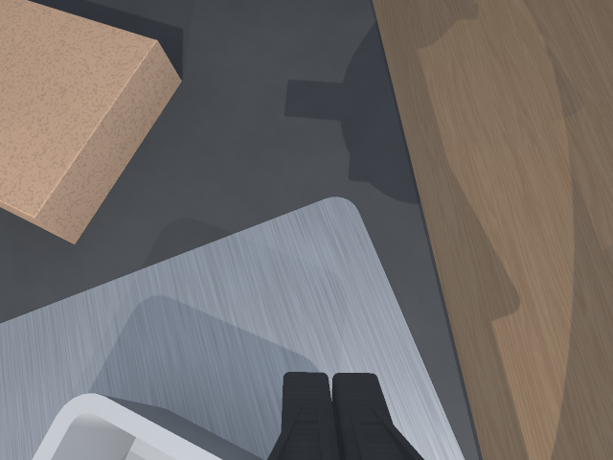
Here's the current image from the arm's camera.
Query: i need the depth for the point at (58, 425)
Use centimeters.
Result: about 22.2 centimeters
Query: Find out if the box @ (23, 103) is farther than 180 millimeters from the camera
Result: yes
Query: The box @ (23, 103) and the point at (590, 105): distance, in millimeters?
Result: about 1298 millimeters
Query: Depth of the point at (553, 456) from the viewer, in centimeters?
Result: about 102.6 centimeters
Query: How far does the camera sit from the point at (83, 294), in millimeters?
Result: about 319 millimeters
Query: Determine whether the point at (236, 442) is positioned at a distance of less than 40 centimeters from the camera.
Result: yes
